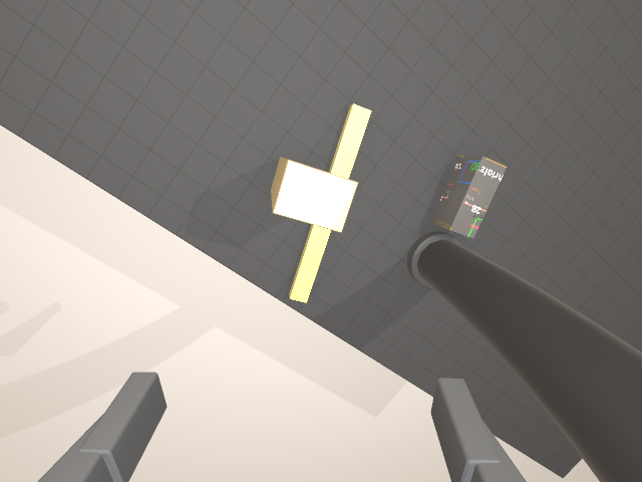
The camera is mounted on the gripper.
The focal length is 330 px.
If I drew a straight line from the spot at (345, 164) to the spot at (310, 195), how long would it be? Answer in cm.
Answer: 18.8
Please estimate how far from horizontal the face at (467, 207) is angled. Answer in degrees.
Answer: 1
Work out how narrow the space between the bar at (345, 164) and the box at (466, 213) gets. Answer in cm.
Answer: 14.7
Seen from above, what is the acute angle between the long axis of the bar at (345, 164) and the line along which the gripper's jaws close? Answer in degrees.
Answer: 72
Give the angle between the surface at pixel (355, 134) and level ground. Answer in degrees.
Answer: 0
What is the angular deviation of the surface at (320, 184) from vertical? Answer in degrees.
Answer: 90
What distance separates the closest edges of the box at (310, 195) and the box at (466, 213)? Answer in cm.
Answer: 18.1
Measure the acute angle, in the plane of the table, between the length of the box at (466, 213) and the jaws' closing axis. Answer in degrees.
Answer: 70
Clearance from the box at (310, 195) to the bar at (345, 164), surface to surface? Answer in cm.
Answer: 0.7
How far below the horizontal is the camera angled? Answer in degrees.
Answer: 73
